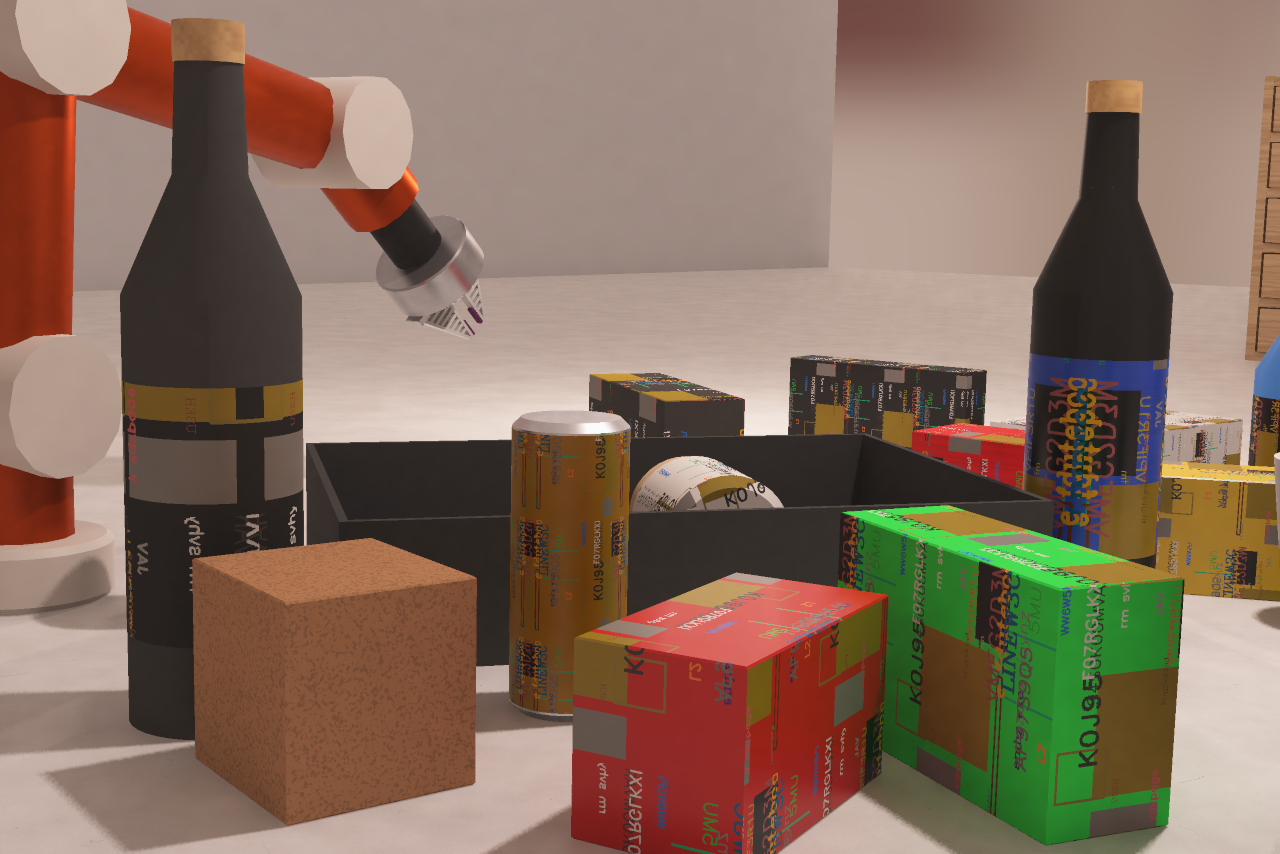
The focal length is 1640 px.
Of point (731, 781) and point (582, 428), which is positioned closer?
point (731, 781)

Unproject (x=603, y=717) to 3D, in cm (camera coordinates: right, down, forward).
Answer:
(-1.3, 10.3, 58.2)

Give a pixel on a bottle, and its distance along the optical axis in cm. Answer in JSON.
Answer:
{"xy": [204, 378], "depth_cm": 67.3}

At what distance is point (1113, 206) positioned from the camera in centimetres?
89.7

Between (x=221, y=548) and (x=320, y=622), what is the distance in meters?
0.106

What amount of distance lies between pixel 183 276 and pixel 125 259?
338.9 cm

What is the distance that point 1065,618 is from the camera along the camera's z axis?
58.7cm

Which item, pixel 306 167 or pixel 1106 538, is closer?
pixel 1106 538

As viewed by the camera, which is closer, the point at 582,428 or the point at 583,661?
the point at 583,661

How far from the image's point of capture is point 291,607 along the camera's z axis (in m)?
0.591

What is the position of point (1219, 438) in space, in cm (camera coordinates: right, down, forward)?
(50.7, 1.0, 143.2)

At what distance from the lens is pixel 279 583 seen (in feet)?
2.029

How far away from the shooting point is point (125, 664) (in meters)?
0.803

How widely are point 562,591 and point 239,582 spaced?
5.98 inches

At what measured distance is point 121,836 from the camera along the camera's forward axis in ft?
1.931

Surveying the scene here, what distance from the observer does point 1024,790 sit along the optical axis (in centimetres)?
60.7

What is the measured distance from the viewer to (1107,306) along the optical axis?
2.902ft

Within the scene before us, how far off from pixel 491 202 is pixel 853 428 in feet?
11.276
